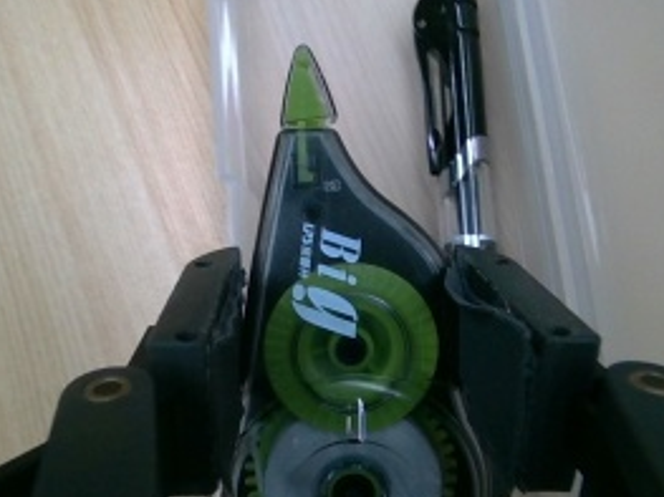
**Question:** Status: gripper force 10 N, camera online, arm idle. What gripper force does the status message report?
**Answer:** The status message reports a gripper force of 10 N.

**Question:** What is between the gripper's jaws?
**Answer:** A dark, see-through correction tape dispenser with green parts is between the jaws.

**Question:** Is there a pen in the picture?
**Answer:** Yes, there is a pen.

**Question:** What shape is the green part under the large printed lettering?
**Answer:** Round, like a wheel

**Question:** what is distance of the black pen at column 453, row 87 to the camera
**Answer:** 5.2 in or so.

